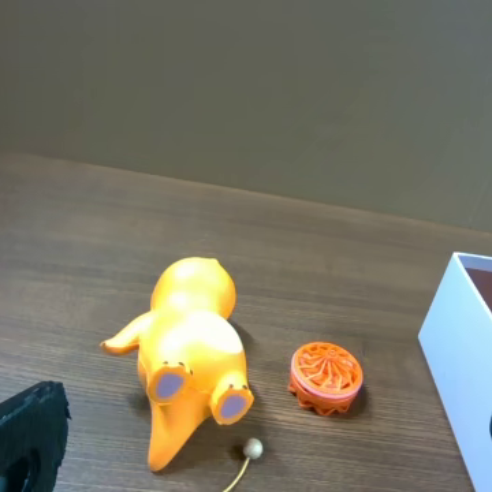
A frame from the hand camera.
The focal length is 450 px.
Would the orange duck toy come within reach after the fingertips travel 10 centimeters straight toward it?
No

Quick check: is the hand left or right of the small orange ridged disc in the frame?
Left

